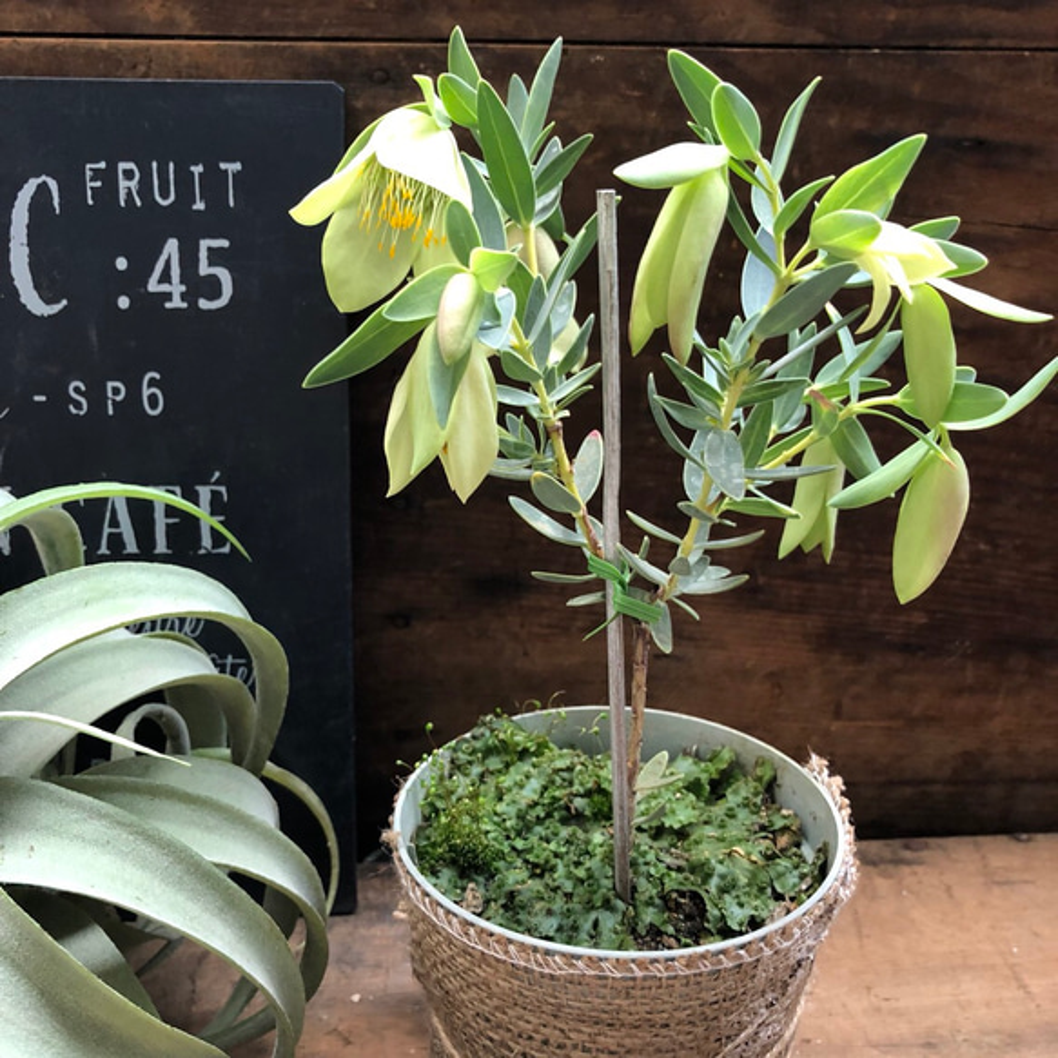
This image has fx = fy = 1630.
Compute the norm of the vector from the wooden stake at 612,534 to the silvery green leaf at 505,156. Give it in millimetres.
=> 110 mm
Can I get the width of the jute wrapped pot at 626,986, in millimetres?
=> 127 mm
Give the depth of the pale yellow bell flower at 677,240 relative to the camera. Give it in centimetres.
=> 40.8 cm
